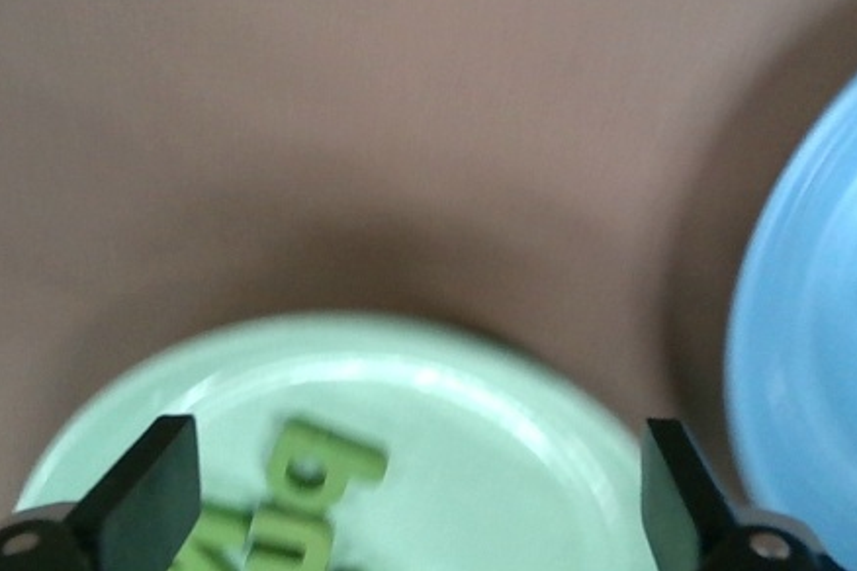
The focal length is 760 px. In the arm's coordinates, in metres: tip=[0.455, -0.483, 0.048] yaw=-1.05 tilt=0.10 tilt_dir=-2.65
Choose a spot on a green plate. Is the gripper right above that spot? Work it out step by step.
Green plate: pixel (484, 421)
Going straight down, the gripper lands at: (430, 371)
Offset right in the image ≈ 0.014 m
Offset up in the image ≈ -0.016 m
Image right, in the arm's axes = (cos(yaw), sin(yaw)) = (cos(-1.05), sin(-1.05)) = (0.498, -0.867)
Image up, in the arm's axes = (-sin(yaw), cos(yaw)) = (0.867, 0.498)
Move = offset right * image right + offset up * image up = 0.014 * (0.498, -0.867) + (-0.016) * (0.867, 0.498) = (-0.007, -0.020) m
Target = tip + move = (0.455, -0.483) + (-0.007, -0.020) = (0.448, -0.503) m
Length of the move = sqrt((-0.007)^2 + (-0.020)^2) = 0.021 m
Lined up (within 0.02 m)? 0.021 >= 0.02, so no
